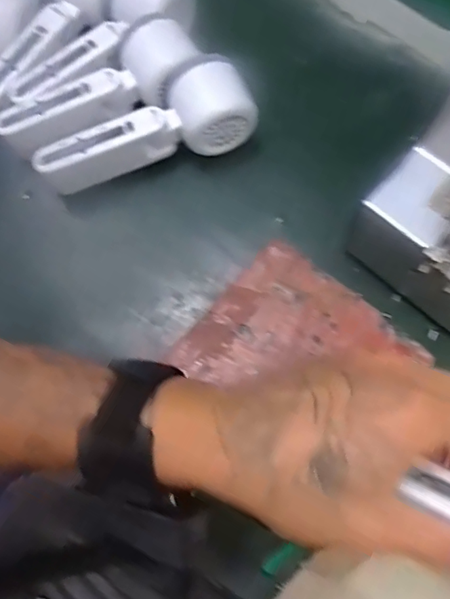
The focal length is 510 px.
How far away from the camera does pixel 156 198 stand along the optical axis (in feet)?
1.38

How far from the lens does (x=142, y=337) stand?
36.9 centimetres

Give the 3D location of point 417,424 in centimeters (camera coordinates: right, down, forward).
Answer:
(7.8, 5.0, 20.8)

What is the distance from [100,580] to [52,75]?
413mm

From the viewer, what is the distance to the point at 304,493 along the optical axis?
20.9 centimetres

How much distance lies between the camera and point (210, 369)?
0.32 meters

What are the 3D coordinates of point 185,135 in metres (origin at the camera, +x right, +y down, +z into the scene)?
(-0.030, -0.123, 0.384)

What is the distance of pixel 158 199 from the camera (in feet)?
1.38

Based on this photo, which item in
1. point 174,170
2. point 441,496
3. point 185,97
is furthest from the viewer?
point 174,170

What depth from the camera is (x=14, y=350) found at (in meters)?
0.25

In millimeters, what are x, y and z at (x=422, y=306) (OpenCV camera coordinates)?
(140, 5, 365)

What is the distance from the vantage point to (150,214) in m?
0.42

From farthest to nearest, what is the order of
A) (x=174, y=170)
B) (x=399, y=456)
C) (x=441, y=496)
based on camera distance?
(x=174, y=170) > (x=441, y=496) > (x=399, y=456)

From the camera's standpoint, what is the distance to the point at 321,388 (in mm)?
221

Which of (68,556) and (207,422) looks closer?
(207,422)

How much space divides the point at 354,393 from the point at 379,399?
0.01 metres

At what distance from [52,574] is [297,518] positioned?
0.31 metres

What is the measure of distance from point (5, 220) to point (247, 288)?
211mm

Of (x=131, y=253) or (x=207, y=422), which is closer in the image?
(x=207, y=422)

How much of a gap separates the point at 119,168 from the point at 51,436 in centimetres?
23.6

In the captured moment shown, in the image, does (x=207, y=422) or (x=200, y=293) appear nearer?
(x=207, y=422)

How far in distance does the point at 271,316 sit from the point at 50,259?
201mm

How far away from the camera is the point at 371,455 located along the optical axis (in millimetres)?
205
